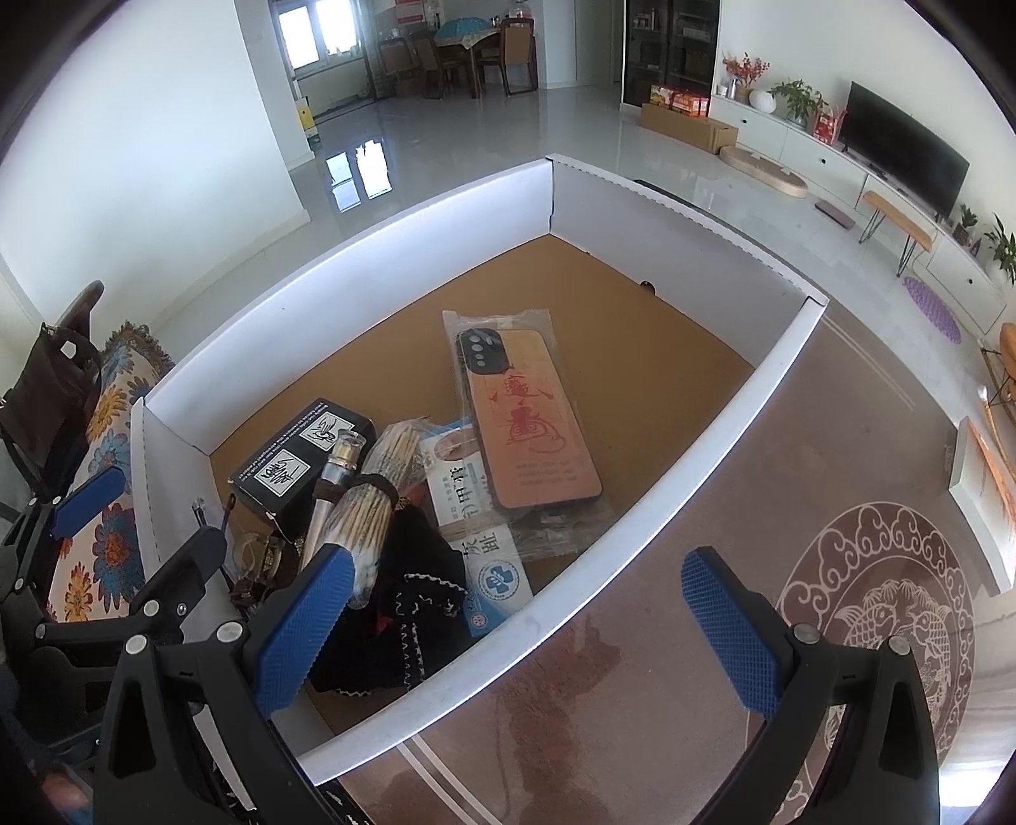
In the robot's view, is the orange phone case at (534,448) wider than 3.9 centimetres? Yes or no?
Yes.
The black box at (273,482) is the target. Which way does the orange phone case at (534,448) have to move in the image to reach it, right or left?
Left.
